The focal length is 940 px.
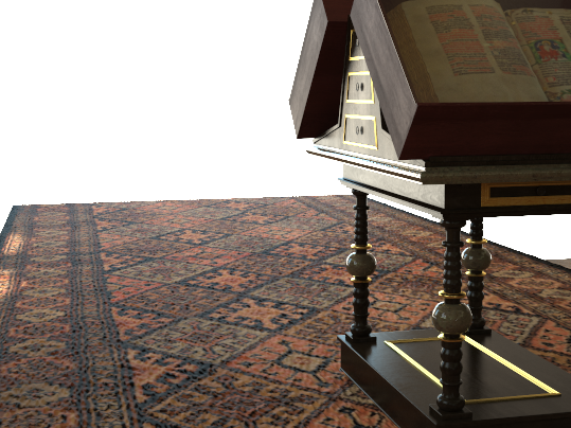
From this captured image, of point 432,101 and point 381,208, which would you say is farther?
point 381,208

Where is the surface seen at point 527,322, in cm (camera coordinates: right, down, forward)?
(151, 68, 587)

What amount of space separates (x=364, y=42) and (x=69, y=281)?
13.8ft

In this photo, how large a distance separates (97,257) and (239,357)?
338cm

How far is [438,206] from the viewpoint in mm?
3578

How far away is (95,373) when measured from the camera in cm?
488

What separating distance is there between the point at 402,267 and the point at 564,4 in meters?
4.22

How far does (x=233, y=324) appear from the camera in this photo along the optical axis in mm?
5865

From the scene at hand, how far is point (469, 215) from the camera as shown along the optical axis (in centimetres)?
354

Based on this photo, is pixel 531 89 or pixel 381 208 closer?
pixel 531 89

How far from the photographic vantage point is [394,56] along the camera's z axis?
335 cm

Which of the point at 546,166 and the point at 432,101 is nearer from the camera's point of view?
the point at 432,101

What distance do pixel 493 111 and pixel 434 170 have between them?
29 centimetres

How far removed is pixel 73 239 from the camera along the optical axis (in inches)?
362

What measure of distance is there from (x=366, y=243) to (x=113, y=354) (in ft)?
5.17

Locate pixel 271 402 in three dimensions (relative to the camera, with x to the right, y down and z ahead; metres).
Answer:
(-0.06, 0.88, 4.42)

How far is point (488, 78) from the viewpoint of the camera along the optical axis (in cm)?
331

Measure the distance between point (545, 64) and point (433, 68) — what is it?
0.44 m

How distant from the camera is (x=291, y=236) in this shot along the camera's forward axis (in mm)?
9317

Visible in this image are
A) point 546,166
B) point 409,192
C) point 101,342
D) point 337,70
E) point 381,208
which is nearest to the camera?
point 546,166

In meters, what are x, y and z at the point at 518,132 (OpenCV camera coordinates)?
(0.83, -0.29, 3.35)

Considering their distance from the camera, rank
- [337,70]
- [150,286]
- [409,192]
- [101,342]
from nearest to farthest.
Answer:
[409,192] → [337,70] → [101,342] → [150,286]

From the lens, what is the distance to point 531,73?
3.37 meters
